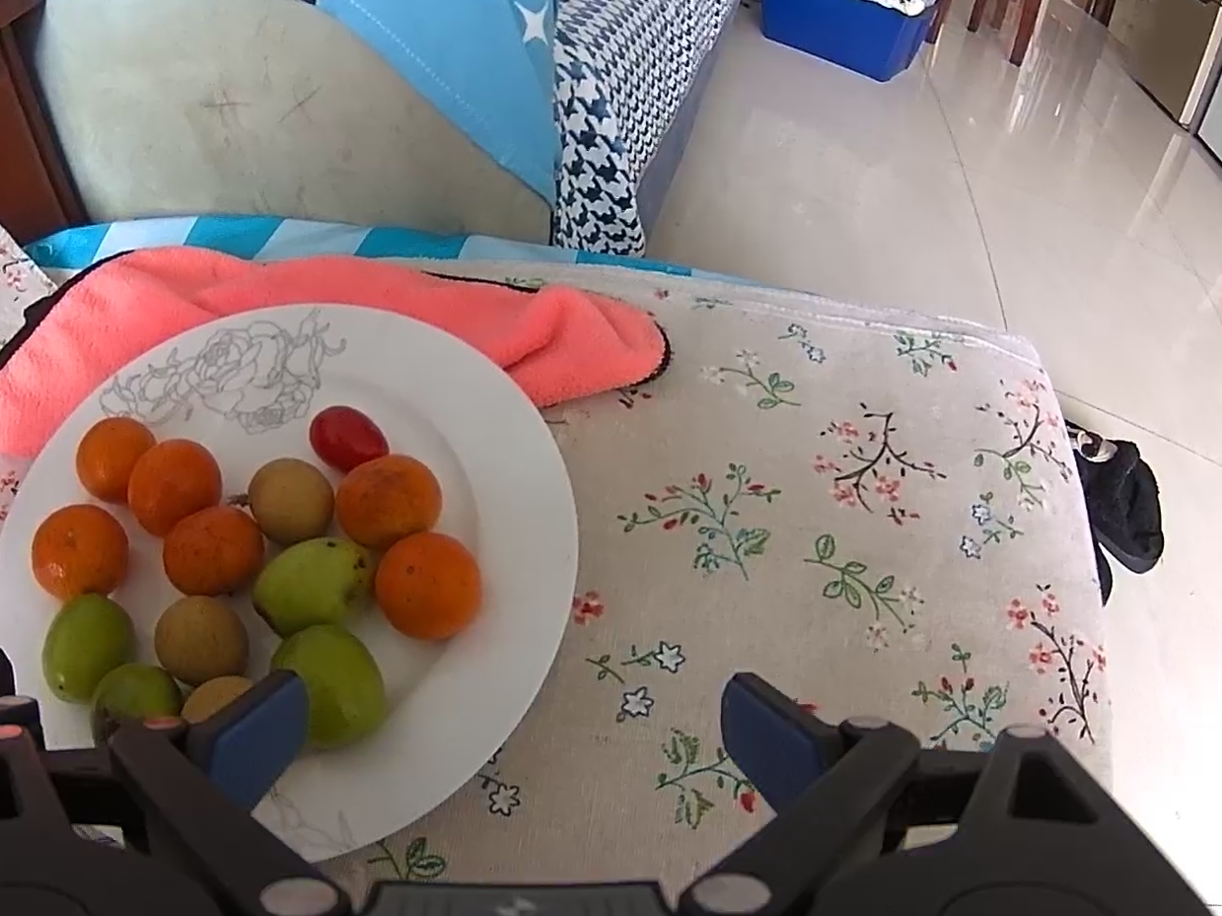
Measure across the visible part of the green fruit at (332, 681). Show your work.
True size ≈ 3.2 cm
Edges: (305, 629), (361, 737)
Apparent size = √((361 - 305)² + (737 - 629)²) = 122 px
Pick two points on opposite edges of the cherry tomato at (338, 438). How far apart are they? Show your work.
True size ≈ 2.2 cm
Edges: (314, 450), (373, 423)
Apparent size = √((373 - 314)² + (450 - 423)²) = 65 px
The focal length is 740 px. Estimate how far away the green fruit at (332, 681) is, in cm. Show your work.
Distance = focal length · true size / apparent size = 740 · 3.2 / 122 = 19.4 cm
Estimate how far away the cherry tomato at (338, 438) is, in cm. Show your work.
Distance = focal length · true size / apparent size = 740 · 2.2 / 65 = 25.0 cm
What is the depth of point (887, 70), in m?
1.250
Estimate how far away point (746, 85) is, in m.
1.210
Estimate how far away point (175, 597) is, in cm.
22.0
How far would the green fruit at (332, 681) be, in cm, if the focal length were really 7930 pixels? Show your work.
Distance = focal length · true size / apparent size = 7930 · 3.2 / 122 = 208.0 cm
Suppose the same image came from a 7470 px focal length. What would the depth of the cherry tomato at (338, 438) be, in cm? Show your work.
Distance = focal length · true size / apparent size = 7470 · 2.2 / 65 = 252.8 cm
